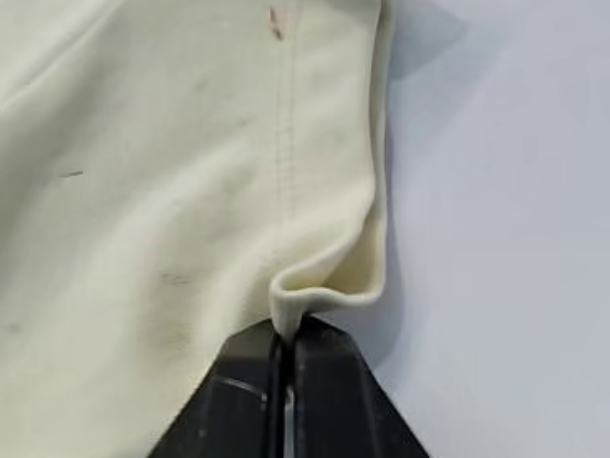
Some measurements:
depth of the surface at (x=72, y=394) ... 9.5 cm
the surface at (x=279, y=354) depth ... 8.4 cm
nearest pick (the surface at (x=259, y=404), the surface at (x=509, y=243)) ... the surface at (x=259, y=404)
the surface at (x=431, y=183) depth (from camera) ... 10.7 cm
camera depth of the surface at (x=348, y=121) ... 10.9 cm
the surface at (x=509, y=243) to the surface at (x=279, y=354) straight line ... 5.1 cm
